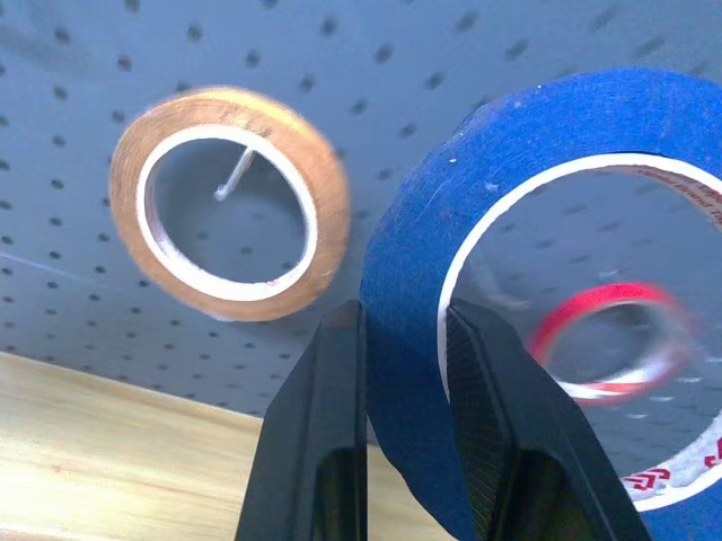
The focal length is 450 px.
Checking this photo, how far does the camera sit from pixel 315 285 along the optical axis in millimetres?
212

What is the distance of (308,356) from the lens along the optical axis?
0.254 feet

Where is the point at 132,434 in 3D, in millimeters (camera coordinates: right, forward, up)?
(-149, 296, -110)

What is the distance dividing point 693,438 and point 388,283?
0.330 feet

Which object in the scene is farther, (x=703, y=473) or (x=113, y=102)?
(x=113, y=102)

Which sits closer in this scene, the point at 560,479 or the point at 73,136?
the point at 560,479

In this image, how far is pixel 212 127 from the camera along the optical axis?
0.175 m

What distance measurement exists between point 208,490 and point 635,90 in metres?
0.315

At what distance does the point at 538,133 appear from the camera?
0.095 m

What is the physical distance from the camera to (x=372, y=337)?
9.9 cm

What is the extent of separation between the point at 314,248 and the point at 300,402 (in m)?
0.134

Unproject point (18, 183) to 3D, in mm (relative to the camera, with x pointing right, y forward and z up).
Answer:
(-166, 216, 43)

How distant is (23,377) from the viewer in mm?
287

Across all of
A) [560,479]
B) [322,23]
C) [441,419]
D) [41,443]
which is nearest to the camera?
[560,479]

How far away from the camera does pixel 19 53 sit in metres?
0.183

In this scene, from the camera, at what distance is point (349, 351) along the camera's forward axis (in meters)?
0.076

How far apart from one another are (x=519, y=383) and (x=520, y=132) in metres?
0.054

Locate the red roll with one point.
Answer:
(609, 339)
